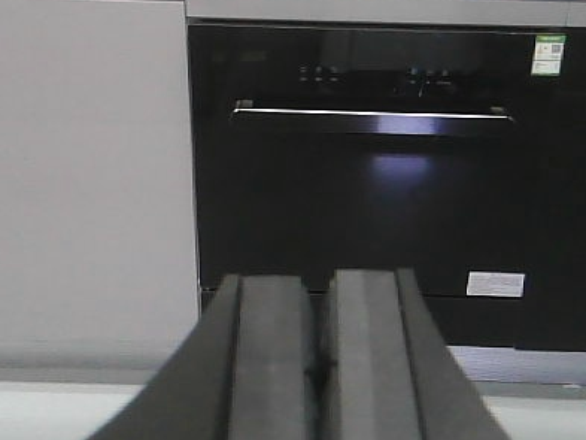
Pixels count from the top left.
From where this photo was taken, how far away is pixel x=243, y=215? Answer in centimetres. 127.4 centimetres from the camera.
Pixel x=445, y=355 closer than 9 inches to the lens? yes
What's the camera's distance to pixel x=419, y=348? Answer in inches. Close to 3.7 inches.
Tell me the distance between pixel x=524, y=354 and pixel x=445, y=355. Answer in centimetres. Somewhere around 140.1 centimetres.
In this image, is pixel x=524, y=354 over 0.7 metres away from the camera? yes
